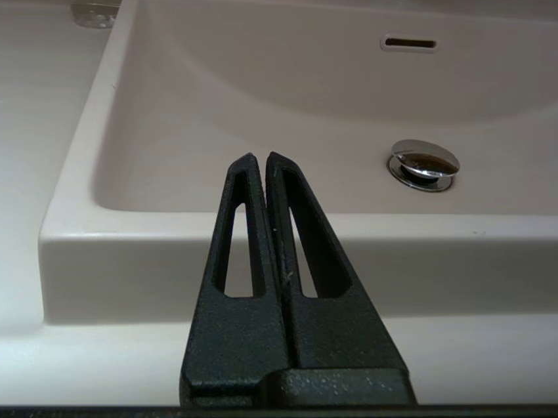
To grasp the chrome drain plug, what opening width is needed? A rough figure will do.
It's about 0.06 m across.
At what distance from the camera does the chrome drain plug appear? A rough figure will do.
Maybe 0.41 m.
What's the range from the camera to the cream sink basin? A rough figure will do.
It's 0.45 m away.
